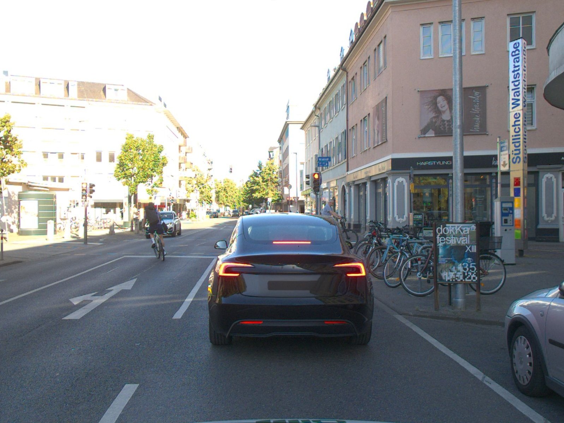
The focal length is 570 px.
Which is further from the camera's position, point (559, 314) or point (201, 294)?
point (201, 294)

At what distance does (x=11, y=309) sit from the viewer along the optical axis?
9101mm

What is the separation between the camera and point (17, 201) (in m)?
41.9

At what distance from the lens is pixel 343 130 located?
4172 centimetres

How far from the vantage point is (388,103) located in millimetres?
28340

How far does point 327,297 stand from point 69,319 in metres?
4.24

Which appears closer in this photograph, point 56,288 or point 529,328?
point 529,328

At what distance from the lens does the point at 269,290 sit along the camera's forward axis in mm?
5656

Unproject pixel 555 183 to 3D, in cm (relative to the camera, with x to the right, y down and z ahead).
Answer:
(1204, -117, 2535)

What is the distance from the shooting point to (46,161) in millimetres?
77903

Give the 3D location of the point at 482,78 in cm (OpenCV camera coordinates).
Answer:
(922, -581, 2630)

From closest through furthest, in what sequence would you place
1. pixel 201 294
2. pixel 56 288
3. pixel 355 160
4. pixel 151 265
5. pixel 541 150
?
pixel 201 294, pixel 56 288, pixel 151 265, pixel 541 150, pixel 355 160

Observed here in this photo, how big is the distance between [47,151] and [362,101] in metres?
57.1

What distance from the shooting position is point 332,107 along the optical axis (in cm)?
4653

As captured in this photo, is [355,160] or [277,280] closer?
[277,280]

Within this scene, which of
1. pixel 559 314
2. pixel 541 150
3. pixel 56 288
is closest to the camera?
pixel 559 314

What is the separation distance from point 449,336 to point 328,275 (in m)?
2.14

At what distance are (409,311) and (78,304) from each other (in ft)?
17.3

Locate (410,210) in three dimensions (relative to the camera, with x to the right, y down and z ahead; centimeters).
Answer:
(613, -5, 2736)

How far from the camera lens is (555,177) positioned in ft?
83.2

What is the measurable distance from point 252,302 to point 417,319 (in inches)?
126

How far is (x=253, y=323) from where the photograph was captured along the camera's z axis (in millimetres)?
5688

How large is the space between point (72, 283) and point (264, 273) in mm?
7847
